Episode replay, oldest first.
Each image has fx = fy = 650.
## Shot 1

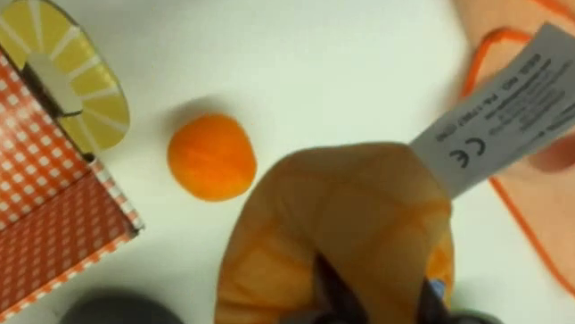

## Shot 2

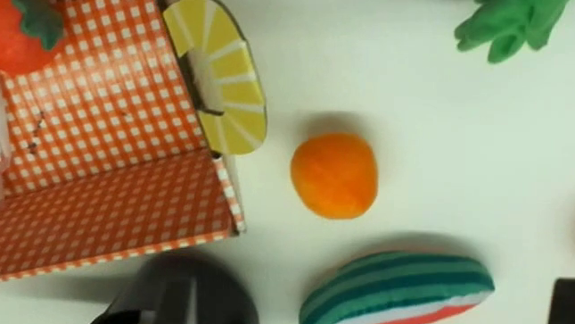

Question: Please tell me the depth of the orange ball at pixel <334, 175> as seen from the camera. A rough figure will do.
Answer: 40 centimetres

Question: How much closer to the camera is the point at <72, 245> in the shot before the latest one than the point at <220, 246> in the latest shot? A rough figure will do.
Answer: 12 centimetres

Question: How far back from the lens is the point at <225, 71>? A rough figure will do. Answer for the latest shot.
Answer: 31 centimetres

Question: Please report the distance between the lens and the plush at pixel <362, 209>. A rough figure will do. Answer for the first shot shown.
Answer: 16 centimetres

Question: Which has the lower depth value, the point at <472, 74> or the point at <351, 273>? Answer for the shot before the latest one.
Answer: the point at <351, 273>

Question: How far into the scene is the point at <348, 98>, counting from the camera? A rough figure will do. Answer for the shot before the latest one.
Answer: 45 centimetres

